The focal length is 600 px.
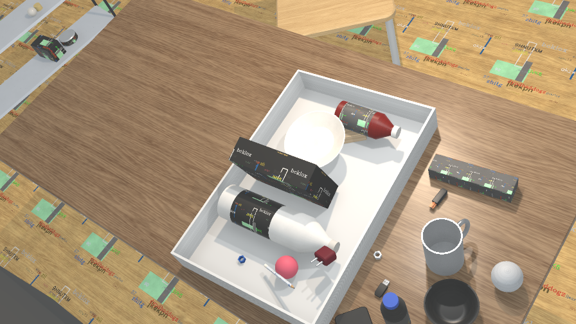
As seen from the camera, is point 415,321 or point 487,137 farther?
point 487,137

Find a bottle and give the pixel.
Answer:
[394, 310]

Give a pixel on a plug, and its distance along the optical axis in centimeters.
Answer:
[382,288], 129.5 centimeters

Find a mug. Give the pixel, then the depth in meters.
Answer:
(444, 242), 1.321 meters

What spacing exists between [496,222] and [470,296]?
0.190 meters

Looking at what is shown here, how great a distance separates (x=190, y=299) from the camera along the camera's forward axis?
2224 millimetres

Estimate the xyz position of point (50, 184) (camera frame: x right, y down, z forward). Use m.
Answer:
(-0.693, 0.067, 1.748)

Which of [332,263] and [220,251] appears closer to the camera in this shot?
[332,263]

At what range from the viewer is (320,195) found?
1388 mm

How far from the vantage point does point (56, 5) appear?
265.0cm

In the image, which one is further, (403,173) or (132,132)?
(132,132)

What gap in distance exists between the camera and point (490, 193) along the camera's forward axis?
52.99 inches

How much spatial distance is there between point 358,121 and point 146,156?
63.0cm

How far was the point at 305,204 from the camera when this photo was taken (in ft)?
4.833

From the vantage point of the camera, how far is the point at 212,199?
4.849ft

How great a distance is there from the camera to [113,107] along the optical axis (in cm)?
186.1

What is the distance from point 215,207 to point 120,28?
0.907 meters

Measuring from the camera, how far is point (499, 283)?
1.195m

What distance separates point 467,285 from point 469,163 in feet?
0.960

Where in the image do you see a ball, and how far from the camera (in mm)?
(287, 267), 1336 mm

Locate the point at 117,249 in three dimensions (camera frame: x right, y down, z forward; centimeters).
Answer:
(-69.3, 35.7, 243.9)
